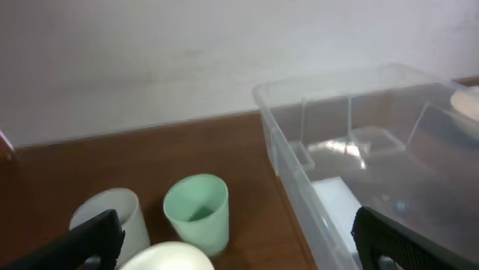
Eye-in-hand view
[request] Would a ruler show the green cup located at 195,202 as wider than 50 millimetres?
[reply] Yes.
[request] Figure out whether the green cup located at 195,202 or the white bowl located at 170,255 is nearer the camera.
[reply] The white bowl.
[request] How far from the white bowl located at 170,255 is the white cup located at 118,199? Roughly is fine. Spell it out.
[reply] One hundred five millimetres.
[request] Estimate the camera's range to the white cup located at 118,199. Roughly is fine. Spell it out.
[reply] Three hundred twenty-three millimetres.
